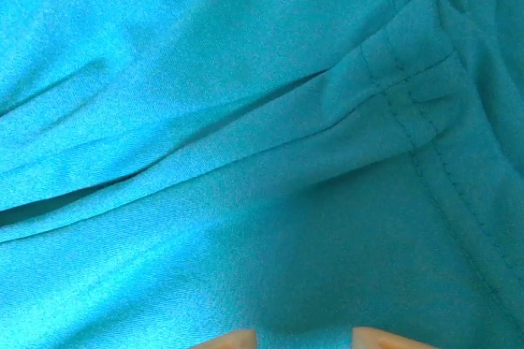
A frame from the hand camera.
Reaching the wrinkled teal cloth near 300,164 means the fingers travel 0.1 cm to the left, 3.8 cm up and 3.1 cm forward.
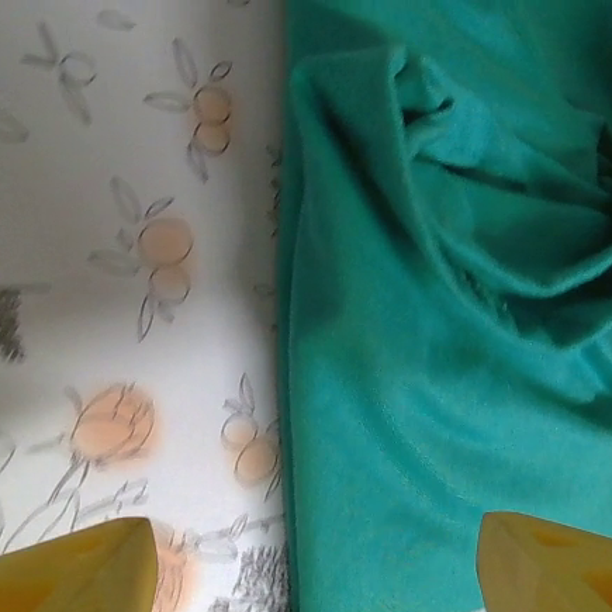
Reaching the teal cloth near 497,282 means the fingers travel 4.5 cm to the right, 2.6 cm up and 5.8 cm forward.
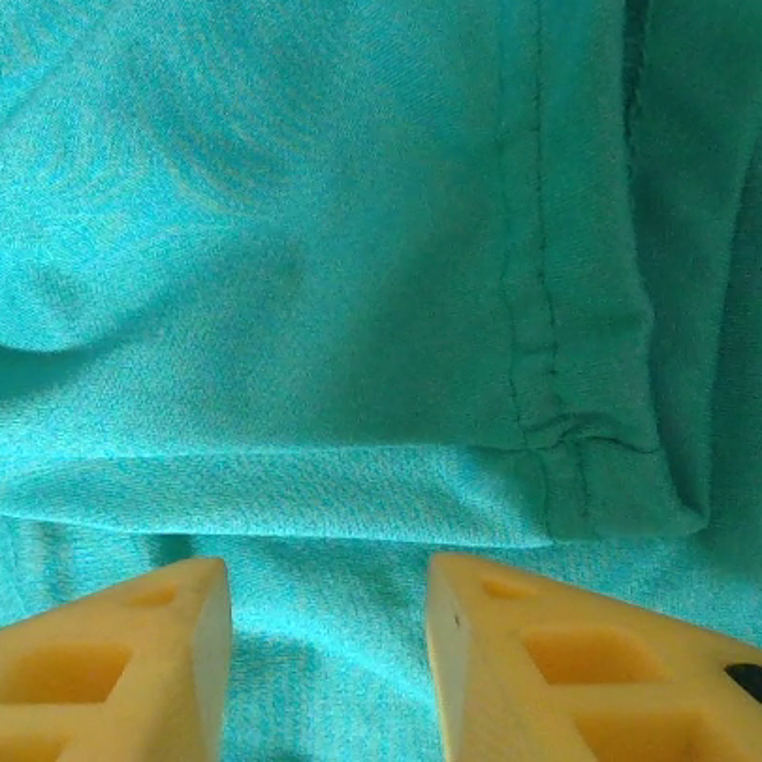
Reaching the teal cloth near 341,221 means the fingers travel 0.2 cm to the right, 3.8 cm up and 3.3 cm forward.
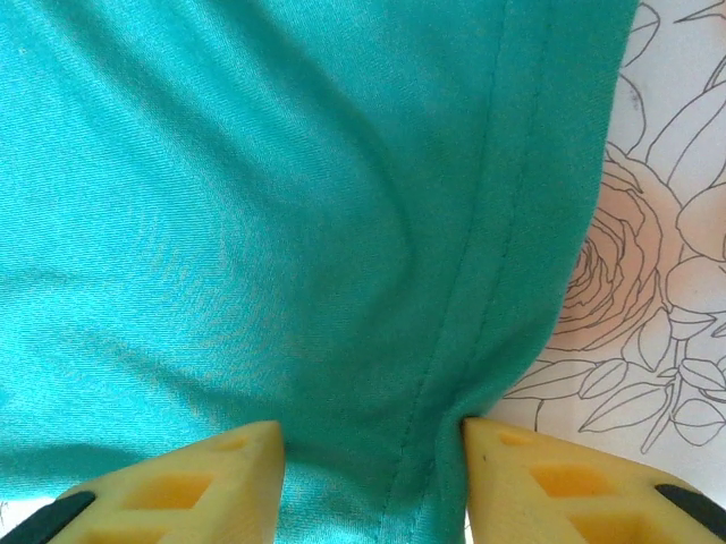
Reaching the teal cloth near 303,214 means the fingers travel 1.4 cm to the left, 4.4 cm up and 1.7 cm forward.
